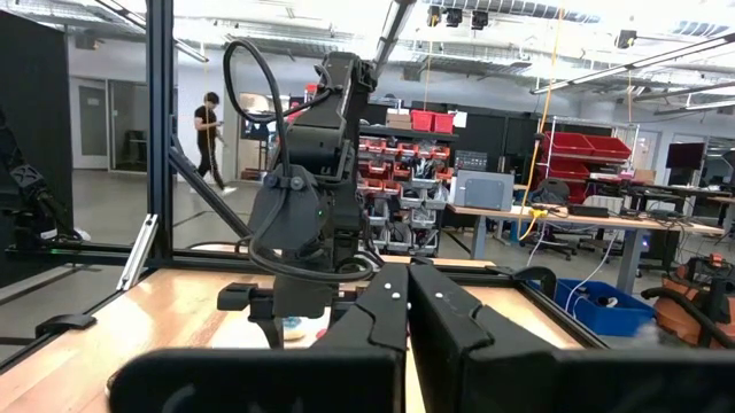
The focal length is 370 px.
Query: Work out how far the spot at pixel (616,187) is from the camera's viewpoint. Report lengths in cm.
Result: 322.5
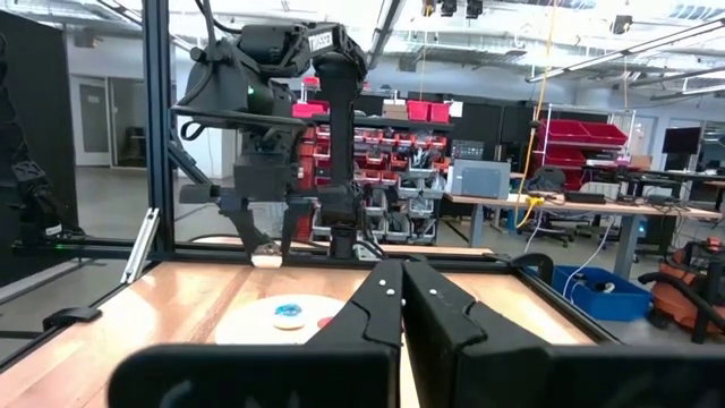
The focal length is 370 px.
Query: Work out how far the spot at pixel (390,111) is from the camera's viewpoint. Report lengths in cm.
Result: 265.4
